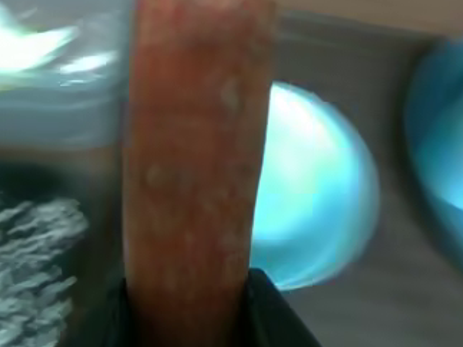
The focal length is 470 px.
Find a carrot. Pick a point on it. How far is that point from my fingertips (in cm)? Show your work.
Where the fingertips would meet: at (173, 296), depth ~ 9.5 cm
Carrot: at (201, 60), depth ~ 7.3 cm
Ahead = object depth - fingertip depth = 7.3 - 9.5 = -2.2 cm
Right of the fingertips ~ 0.5 cm
Down from the fingertips ~ -4.5 cm
Straight-line distance = sqrt(ahead**2 + right**2 + down**2) = sqrt((-2.2)**2 + 0.5**2 + (-4.5)**2) = 5.0 cm
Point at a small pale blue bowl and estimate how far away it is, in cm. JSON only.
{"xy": [316, 210], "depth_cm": 28.2}
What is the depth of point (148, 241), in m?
0.080
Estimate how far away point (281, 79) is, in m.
0.336
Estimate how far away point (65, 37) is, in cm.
33.1
